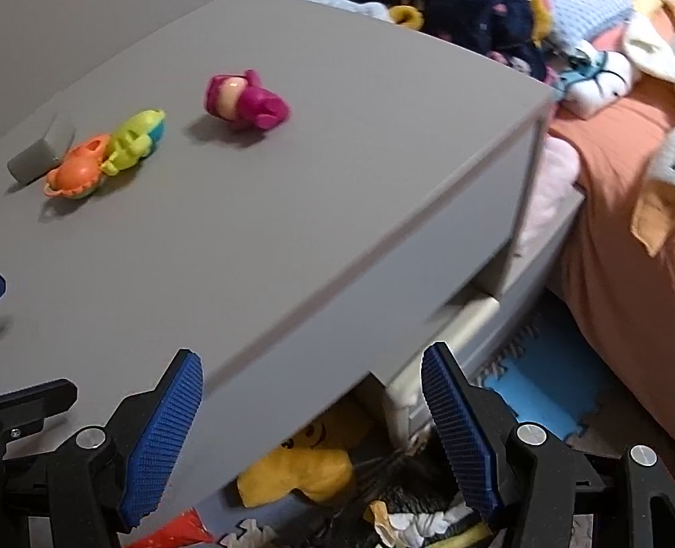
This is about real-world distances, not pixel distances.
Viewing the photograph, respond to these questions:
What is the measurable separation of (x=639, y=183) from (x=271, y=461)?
0.84 m

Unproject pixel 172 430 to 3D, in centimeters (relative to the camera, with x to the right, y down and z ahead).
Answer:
(-4.1, 4.0, 9.3)

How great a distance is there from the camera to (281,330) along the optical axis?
0.685 feet

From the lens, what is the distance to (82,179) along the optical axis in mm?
267

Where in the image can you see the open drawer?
(454, 336)

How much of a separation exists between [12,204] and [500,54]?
0.61 m

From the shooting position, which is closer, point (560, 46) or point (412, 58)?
point (412, 58)

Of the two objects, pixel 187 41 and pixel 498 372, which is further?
pixel 498 372

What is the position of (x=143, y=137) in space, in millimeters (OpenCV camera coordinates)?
(-138, -96, 260)

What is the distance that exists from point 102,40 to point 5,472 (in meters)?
0.57

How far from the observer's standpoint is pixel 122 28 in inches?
17.25

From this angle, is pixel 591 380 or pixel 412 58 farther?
pixel 591 380

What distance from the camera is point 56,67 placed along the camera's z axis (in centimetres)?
40.8

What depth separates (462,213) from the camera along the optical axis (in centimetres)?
27.5

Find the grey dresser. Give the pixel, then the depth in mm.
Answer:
[245,229], 237 mm

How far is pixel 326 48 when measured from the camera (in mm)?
342

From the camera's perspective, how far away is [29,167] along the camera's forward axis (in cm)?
30.9

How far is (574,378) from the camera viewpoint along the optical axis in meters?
0.84

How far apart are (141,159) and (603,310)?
800 millimetres
